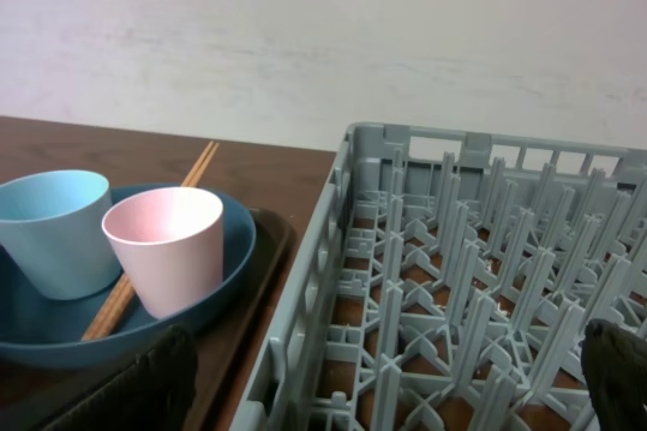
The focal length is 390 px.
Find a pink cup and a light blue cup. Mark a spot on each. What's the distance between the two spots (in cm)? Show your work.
Pink cup: pixel (163, 227), depth ~ 30.6 cm
Light blue cup: pixel (54, 202), depth ~ 31.0 cm
Gap in the image plane ~ 9.4 cm
Depth gap = 31.0 - 30.6 = 0.4 cm
Distance = sqrt(gap in the image plane**2 + depth gap**2) = sqrt(9.4**2 + 0.4**2) = 9.4 cm
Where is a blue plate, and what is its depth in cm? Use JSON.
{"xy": [43, 323], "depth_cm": 28.5}
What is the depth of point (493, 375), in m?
0.265
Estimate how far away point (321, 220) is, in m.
0.266
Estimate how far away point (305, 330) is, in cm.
22.2
